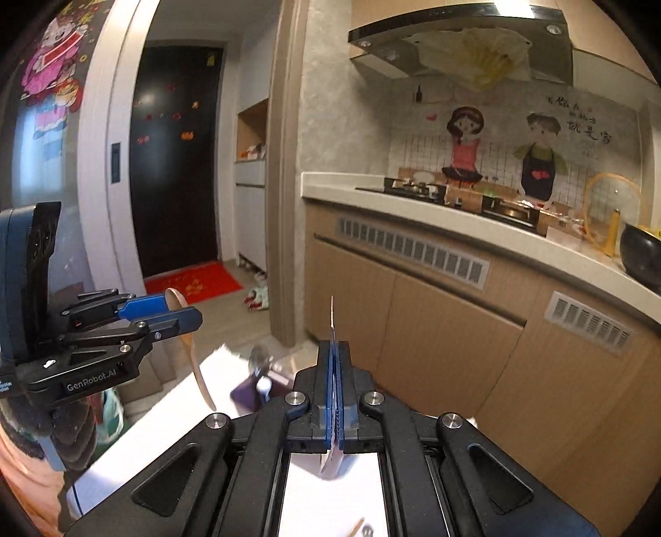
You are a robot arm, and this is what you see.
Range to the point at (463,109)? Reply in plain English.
Relative to the camera, the point at (463,109) sits at a depth of 0.92 m.

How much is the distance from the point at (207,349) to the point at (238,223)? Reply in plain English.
In the real scene, the point at (207,349) and the point at (238,223) are separated by 1.28 m, point to point.

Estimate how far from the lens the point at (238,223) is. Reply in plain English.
The distance from the camera to the point at (238,223) is 2.18 m.

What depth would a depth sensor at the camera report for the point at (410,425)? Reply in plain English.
The scene depth at the point at (410,425) is 0.06 m.

